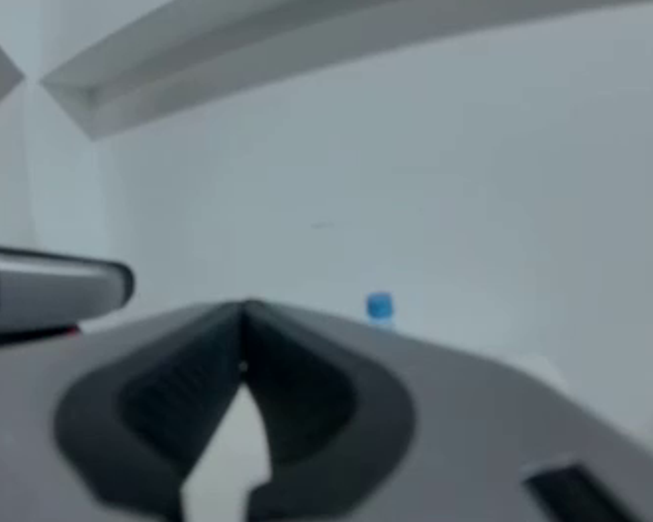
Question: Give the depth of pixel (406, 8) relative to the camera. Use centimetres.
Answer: 40.8 cm.

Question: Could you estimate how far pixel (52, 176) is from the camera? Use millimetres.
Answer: 471 mm.

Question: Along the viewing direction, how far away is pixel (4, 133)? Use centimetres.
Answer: 40.5 cm.

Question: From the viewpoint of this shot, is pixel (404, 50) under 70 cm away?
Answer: Yep.

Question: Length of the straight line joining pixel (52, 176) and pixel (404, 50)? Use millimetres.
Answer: 785 mm.

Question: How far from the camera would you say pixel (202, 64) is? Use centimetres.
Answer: 47.7 cm.

